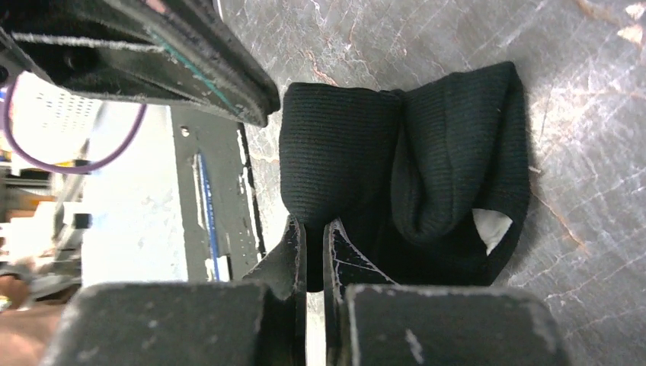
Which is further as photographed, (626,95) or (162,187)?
(162,187)

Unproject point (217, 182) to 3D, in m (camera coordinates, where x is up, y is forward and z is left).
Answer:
(0.001, 0.282, 0.089)

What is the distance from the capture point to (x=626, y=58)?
0.341 feet

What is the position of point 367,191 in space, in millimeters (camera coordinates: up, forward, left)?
(-3, 134, -19)

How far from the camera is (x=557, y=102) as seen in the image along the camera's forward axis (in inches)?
4.56

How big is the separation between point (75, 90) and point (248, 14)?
7.17 inches

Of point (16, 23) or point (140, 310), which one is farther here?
point (16, 23)

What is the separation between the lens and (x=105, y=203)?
531mm

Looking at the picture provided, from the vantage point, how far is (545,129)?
11.8cm

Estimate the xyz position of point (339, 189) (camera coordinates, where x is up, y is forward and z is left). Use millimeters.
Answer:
(-2, 128, -7)

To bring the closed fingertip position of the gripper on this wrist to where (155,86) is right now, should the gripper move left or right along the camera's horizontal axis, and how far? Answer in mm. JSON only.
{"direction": "left", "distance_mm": 57}

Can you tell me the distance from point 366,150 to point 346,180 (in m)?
0.015

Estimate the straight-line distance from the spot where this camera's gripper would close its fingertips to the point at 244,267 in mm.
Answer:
121

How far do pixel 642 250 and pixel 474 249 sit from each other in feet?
0.157

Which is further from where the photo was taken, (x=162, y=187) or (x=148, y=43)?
(x=162, y=187)

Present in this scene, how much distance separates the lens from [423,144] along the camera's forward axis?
13.0 centimetres

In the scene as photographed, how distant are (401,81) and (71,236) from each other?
705mm

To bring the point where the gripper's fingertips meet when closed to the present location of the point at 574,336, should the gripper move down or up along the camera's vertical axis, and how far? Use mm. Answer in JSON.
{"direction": "down", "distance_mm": 34}

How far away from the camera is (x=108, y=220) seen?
512 mm

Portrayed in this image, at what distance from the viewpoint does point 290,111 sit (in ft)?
0.447

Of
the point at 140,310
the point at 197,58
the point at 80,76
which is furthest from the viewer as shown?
the point at 80,76

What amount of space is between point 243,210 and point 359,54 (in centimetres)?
14.2

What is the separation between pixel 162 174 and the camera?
364 mm

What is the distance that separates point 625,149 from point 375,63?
110mm

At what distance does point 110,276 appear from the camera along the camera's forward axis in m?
0.491

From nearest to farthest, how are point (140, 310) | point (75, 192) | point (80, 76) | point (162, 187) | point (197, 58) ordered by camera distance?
point (140, 310), point (197, 58), point (80, 76), point (162, 187), point (75, 192)

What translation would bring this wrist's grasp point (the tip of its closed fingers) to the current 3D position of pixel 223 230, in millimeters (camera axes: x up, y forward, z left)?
(-21, 120, 79)
